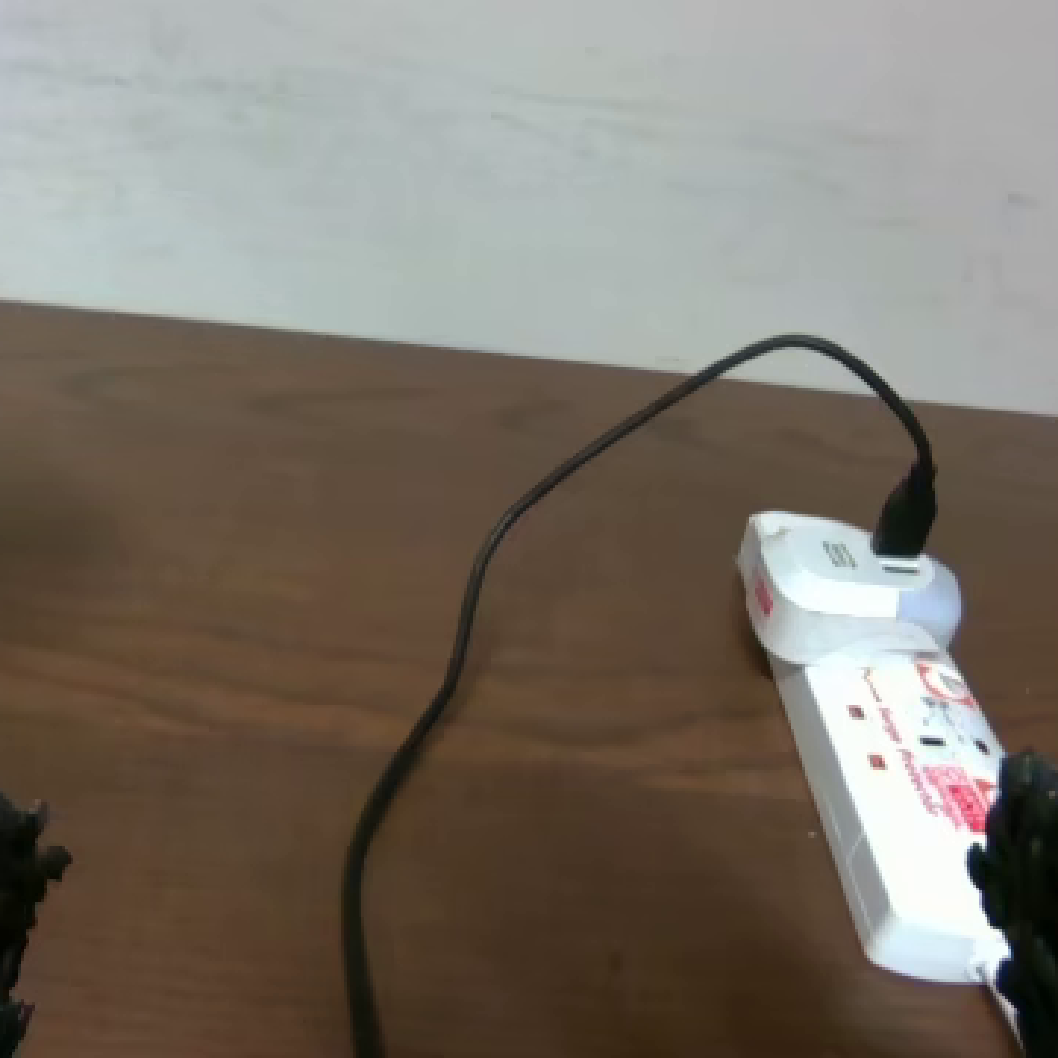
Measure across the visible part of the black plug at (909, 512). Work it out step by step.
Physical size: about 3.9 cm
Edge pixels: (891, 558), (928, 465)
Apparent size = sqrt((928 - 891)^2 + (558 - 465)^2) = 100 px
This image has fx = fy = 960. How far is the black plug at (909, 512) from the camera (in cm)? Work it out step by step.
Depth = focal length * physical size / apparent size = 960 * 3.9 / 100 = 37.4 cm
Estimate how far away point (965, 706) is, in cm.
32.1
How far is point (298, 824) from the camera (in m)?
0.29
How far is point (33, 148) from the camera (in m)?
0.54
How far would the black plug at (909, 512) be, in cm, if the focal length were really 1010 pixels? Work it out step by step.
Depth = focal length * physical size / apparent size = 1010 * 3.9 / 100 = 39.4 cm
